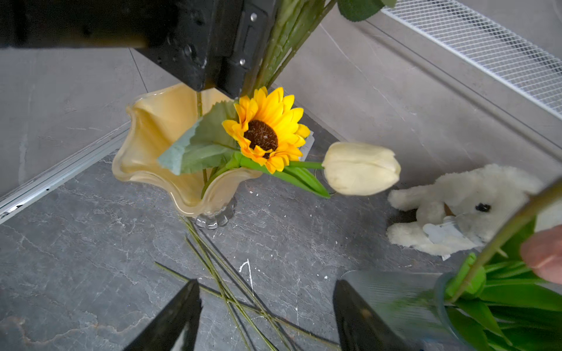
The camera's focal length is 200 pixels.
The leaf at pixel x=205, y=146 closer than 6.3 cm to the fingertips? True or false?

false

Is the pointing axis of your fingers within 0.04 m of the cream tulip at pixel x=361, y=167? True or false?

false

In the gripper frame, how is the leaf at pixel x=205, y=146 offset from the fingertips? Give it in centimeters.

You'd move 5.5 cm left, 3.5 cm up and 9.2 cm forward.

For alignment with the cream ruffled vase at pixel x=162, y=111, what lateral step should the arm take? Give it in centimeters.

Maybe 11.4 cm left.

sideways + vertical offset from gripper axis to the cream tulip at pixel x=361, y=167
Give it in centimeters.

It's 5.5 cm right and 3.9 cm up.

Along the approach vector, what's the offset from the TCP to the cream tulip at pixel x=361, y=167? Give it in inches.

The cream tulip at pixel x=361, y=167: 1.9 in.

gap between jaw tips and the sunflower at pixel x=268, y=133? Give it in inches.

roughly 4.2 in

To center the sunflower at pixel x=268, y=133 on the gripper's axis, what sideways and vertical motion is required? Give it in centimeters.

Move 0.3 cm left and 4.5 cm up.

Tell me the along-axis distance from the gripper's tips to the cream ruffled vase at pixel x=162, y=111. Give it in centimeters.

14.8 cm or so.

